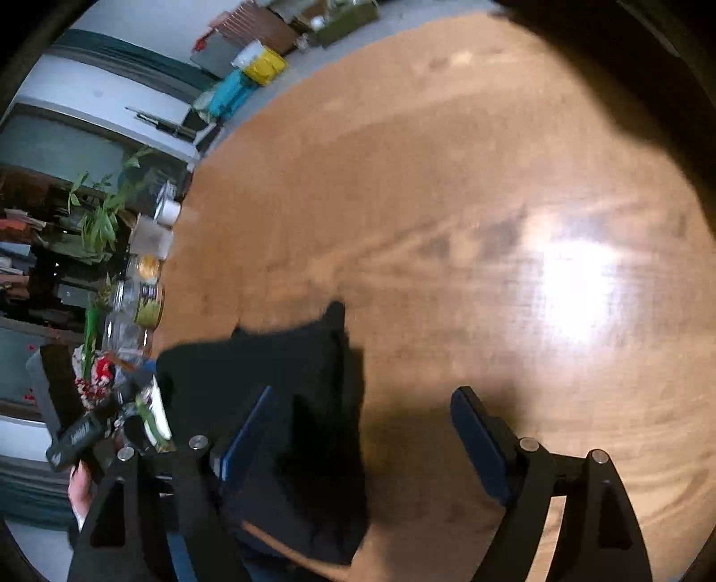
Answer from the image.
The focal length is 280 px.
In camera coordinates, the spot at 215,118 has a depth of 201 centimetres.
